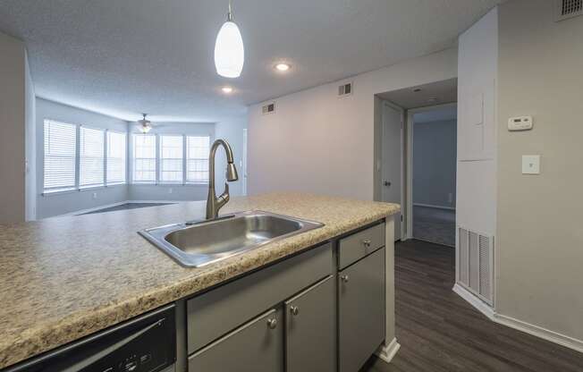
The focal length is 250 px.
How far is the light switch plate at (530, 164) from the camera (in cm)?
187.5
